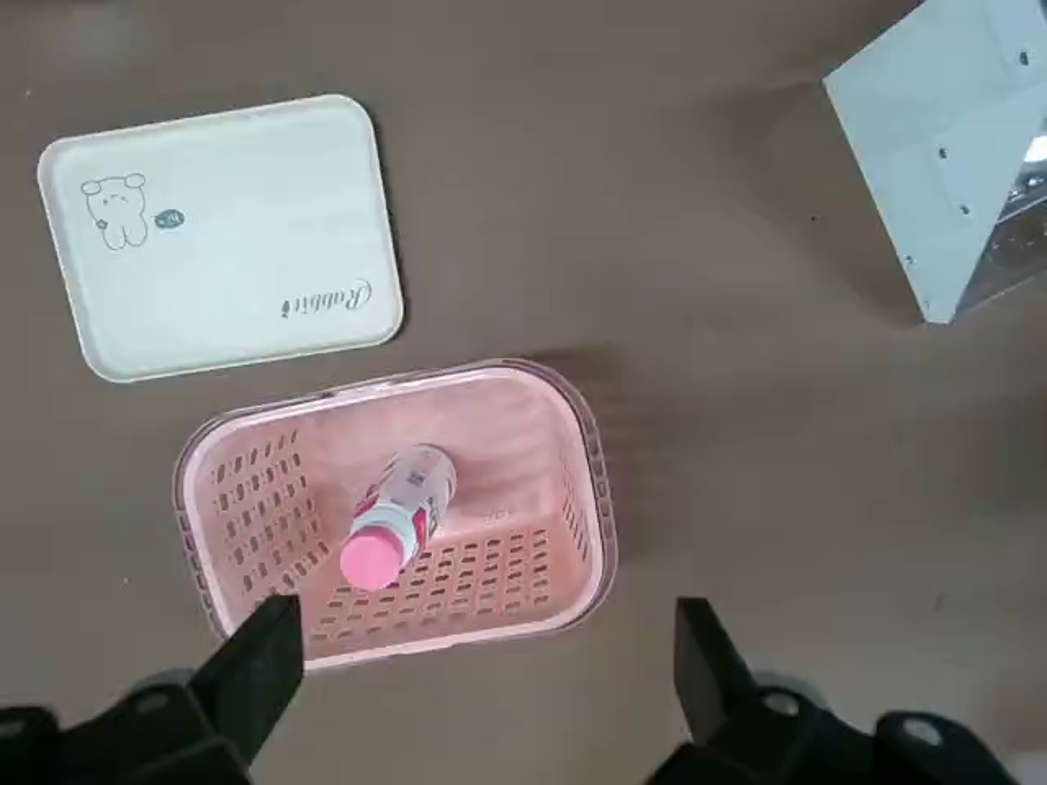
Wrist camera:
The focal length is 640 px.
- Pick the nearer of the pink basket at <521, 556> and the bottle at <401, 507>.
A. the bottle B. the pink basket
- A.
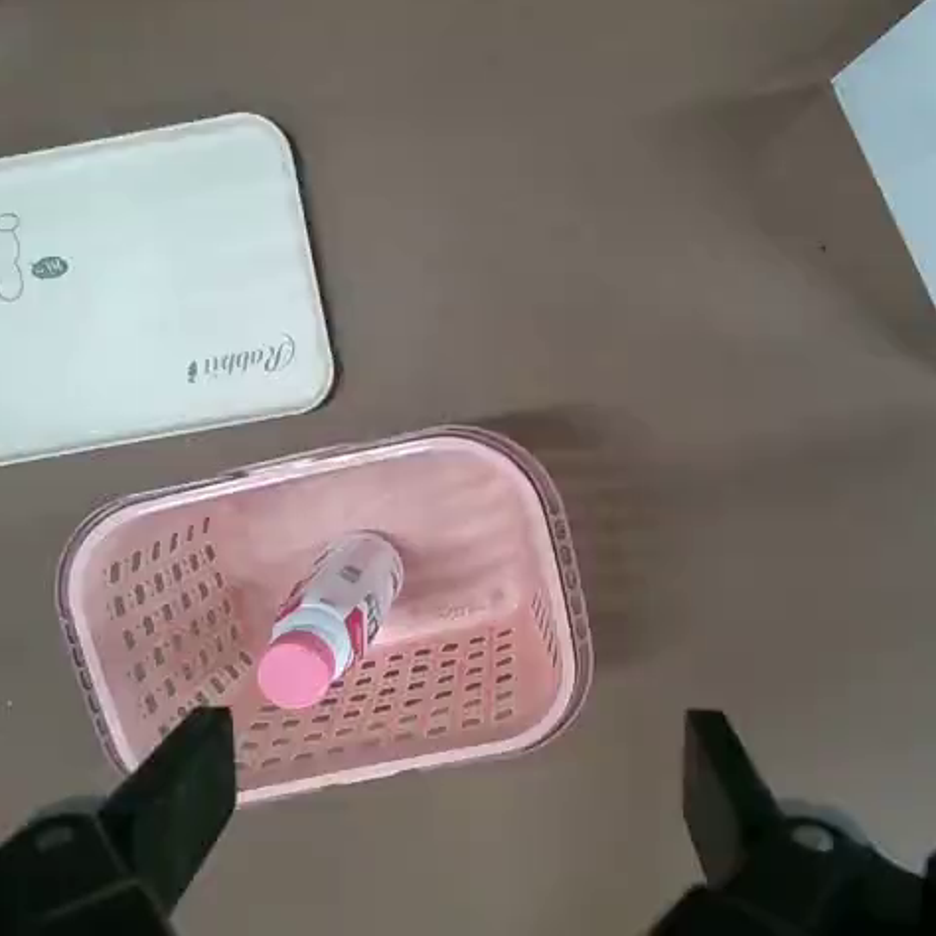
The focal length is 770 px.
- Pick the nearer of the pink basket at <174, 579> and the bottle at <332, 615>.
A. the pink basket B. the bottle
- B.
